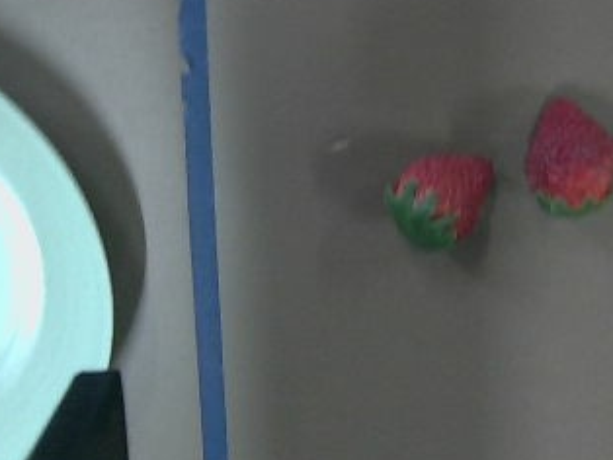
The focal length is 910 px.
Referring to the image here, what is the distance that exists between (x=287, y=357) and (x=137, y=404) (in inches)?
2.44

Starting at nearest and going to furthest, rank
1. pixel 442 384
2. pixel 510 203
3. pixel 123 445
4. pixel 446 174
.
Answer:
pixel 123 445, pixel 446 174, pixel 510 203, pixel 442 384

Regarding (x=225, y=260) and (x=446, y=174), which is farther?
(x=225, y=260)

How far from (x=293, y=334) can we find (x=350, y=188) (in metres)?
0.062

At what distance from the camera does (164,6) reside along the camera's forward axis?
1.007 ft

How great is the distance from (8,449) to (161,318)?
0.244 ft

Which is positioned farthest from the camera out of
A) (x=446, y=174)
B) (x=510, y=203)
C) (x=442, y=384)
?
(x=442, y=384)

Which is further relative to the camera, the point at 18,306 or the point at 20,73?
the point at 18,306

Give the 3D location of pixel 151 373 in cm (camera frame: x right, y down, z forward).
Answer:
(-6.0, 5.5, 35.7)

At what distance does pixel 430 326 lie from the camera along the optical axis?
349mm

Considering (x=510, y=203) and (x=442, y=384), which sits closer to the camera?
(x=510, y=203)

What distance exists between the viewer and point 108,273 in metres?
0.321

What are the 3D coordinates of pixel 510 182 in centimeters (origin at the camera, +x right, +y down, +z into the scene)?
(7.4, -1.7, 32.8)

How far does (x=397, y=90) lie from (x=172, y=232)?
3.81 inches

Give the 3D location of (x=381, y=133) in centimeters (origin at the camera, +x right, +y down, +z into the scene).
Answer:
(2.7, -3.4, 32.2)

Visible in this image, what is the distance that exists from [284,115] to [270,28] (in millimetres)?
31

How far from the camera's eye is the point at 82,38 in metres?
0.311

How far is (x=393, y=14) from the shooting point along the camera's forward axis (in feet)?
1.006

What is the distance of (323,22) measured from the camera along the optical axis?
0.308m

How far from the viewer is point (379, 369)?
0.355 metres

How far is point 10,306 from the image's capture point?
33.9 cm

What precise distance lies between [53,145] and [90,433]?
215 millimetres

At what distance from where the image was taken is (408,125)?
12.64 inches
